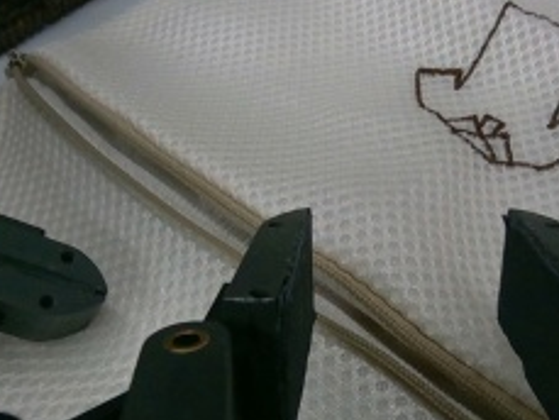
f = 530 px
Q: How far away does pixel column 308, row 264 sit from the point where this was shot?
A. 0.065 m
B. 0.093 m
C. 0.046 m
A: B
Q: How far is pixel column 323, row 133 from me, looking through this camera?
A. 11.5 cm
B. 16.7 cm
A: B
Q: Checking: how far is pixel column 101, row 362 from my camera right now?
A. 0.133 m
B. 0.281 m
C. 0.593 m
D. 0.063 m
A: A
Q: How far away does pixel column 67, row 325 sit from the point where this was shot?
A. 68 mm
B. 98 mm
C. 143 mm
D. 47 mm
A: C
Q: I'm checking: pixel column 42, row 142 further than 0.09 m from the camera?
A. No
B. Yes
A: B
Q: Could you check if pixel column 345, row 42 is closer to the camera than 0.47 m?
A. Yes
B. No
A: A
